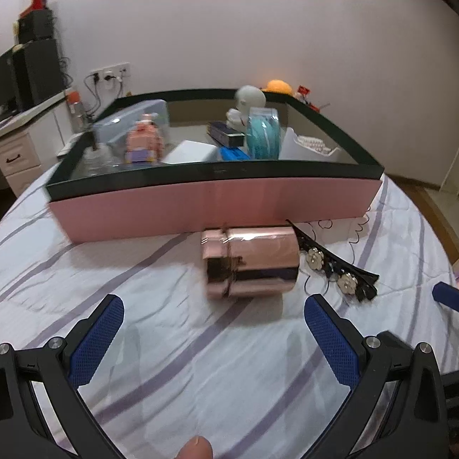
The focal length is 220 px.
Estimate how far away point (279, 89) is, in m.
0.903
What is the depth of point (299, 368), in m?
0.101
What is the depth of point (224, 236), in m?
0.114
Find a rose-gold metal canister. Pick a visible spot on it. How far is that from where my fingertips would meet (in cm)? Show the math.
Where the fingertips would meet: pixel (211, 290), depth ≈ 13.1 cm
Rose-gold metal canister: pixel (249, 262), depth ≈ 10.8 cm
Ahead = object depth - fingertip depth = 10.8 - 13.1 = -2.3 cm
Right of the fingertips ≈ 1.9 cm
Down from the fingertips ≈ -2.0 cm
Straight-line distance = √(ahead² + right² + down²) = √((-2.3)² + 1.9² + (-2.0)²) = 3.6 cm
